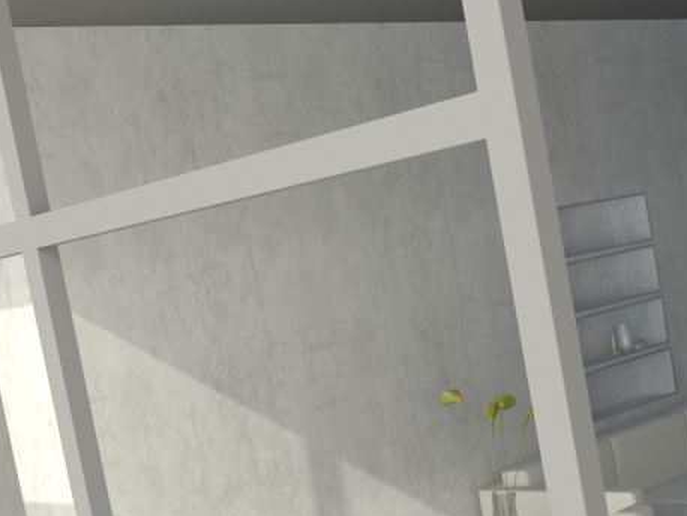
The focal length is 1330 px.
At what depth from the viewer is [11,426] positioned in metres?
4.64

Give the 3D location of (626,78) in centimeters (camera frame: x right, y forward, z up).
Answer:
(135, 632, 86)

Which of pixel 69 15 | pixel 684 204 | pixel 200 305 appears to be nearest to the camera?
pixel 69 15

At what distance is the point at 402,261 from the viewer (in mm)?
5265

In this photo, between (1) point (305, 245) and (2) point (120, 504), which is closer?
(2) point (120, 504)

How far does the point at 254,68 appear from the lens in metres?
4.91

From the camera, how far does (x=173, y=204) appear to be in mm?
1836

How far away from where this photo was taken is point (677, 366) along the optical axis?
635 centimetres

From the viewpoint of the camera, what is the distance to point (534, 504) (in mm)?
5111

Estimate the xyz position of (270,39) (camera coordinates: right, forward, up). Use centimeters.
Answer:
(-26, 497, 79)

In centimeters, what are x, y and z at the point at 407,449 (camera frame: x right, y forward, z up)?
(25, 517, -75)

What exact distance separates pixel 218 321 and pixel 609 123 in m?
2.43

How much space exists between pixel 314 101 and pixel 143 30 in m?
0.73

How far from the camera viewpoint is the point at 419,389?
206 inches

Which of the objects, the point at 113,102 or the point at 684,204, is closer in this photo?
the point at 113,102

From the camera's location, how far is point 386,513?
5.06 meters

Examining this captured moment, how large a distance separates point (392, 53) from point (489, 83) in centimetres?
403

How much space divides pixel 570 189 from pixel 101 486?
4.13 m

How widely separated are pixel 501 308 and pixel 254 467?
1431 millimetres

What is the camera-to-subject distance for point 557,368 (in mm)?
1355

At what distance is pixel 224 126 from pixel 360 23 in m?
0.81

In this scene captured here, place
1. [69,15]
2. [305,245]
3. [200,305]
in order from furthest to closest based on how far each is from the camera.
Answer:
1. [305,245]
2. [200,305]
3. [69,15]

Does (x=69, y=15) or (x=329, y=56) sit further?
(x=329, y=56)
